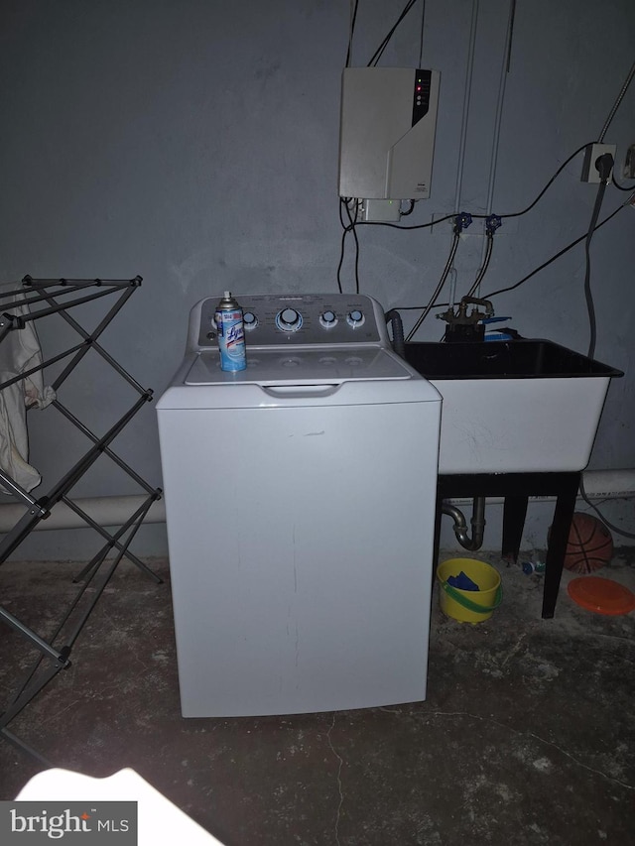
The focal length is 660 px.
Input: Find the real distance, not the image one, between the white top-load washer at (300,511) and the wall-mounted electrical box at (387,132). Round it. Tell me briefly.
Output: Just about 4 feet.
Input: Give me the range from the camera to the white top-load washer at (300,511). Round it. Tell me briefly.
Output: Close to 6 feet.
Input: How far off is the orange basketball at (587,544) from whoever took this picture? Round it. Tell me briefly.
Output: 8 feet from the camera.
Input: i need the depth for the washer lid at (302,366)
Round it. Tell me briefly.
Output: The washer lid at (302,366) sits about 6 feet away.
